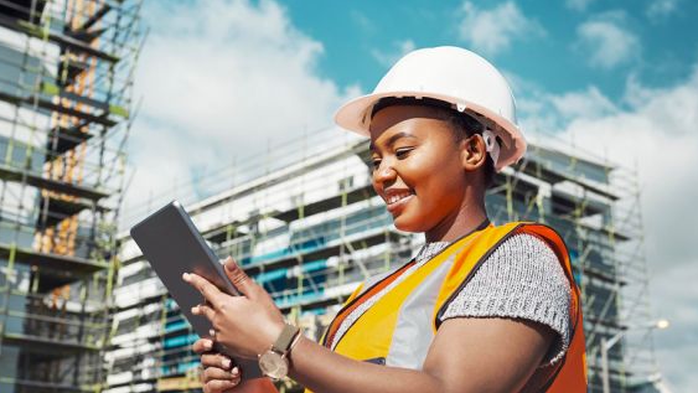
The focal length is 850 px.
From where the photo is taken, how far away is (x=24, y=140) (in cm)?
2160

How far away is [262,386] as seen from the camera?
1.75m

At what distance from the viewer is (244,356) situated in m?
1.41

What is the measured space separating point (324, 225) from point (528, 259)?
28.5 meters

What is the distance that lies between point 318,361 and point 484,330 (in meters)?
0.26

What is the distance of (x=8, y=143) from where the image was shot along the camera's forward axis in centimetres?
2123

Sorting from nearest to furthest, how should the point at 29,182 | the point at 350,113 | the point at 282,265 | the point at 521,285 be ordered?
the point at 521,285
the point at 350,113
the point at 29,182
the point at 282,265

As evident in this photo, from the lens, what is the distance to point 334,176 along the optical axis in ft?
98.2

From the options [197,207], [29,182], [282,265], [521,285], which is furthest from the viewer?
[197,207]

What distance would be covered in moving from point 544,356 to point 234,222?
104 feet

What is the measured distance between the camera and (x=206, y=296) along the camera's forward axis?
1.44 m

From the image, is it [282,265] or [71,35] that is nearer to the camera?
[71,35]

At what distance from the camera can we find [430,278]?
4.88 feet

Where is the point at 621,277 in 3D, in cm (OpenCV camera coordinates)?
(1096, 324, 3397)

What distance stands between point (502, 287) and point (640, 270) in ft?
115

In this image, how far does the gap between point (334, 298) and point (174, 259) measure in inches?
1036

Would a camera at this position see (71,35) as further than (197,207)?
No

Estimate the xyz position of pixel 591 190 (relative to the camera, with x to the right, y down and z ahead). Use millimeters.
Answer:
(9506, -242, 33070)

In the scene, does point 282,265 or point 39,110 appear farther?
point 282,265

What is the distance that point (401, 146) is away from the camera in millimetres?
1723

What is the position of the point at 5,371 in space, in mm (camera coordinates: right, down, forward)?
(-8184, 4168, 20357)

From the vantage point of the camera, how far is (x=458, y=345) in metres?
1.30

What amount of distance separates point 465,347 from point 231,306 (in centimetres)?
39
